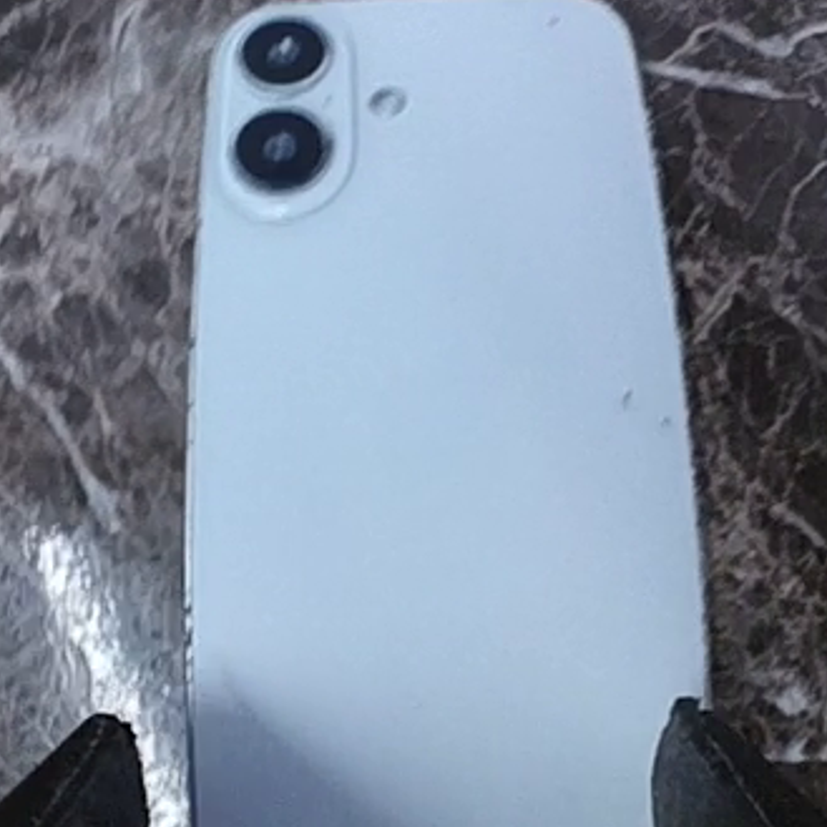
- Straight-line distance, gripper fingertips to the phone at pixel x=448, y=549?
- 0.030 metres away.
